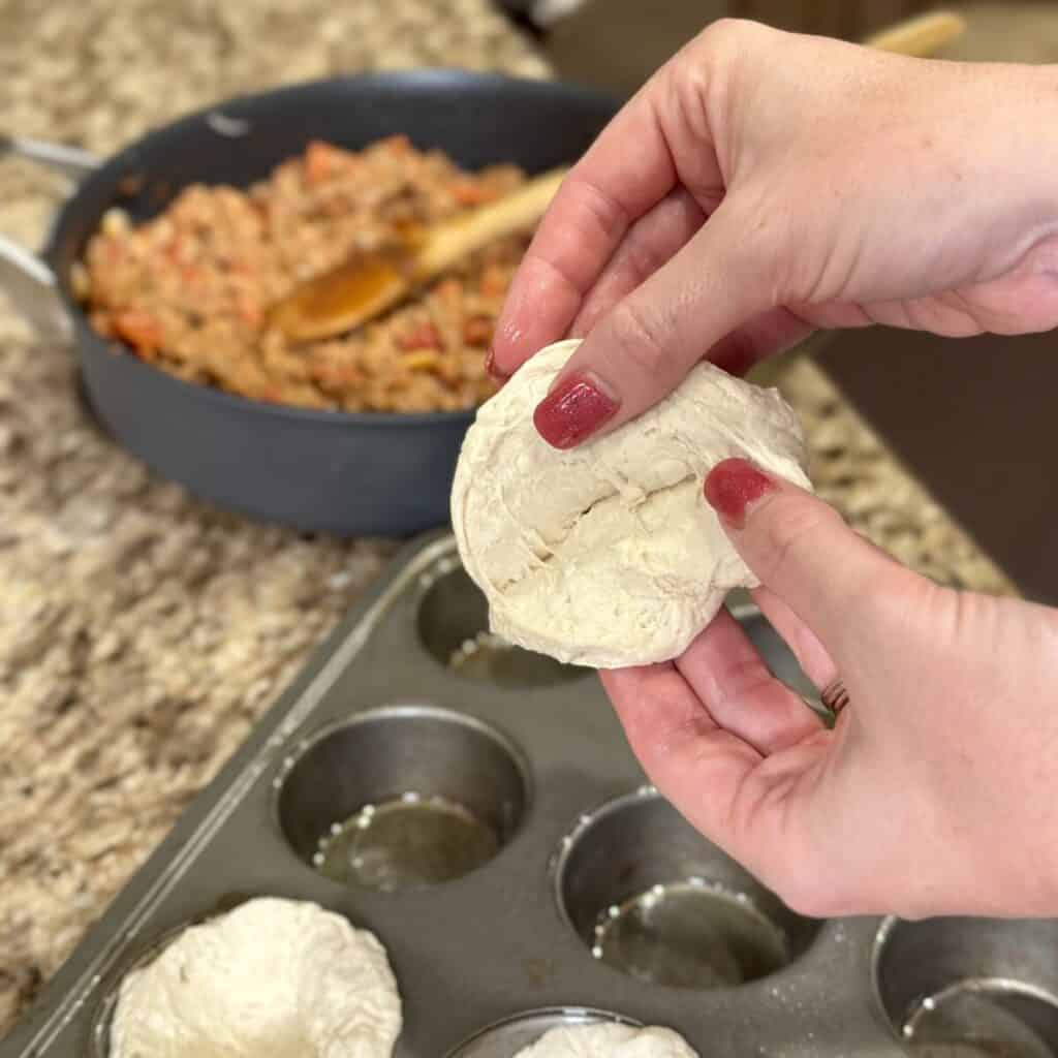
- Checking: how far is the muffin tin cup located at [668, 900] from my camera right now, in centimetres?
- 57.7 cm.
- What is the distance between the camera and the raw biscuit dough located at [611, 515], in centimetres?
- 53.1 cm.
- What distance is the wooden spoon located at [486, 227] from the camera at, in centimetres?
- 68.2 cm.
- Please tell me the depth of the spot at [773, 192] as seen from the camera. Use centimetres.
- 48.6 cm.
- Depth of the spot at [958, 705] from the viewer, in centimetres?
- 44.1 cm.
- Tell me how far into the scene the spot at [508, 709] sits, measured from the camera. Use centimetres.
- 57.8 cm.
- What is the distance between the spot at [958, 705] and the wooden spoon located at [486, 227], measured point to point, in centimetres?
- 29.6 cm.
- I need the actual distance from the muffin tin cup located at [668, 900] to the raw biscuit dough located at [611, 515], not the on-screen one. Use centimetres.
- 11.7 cm.
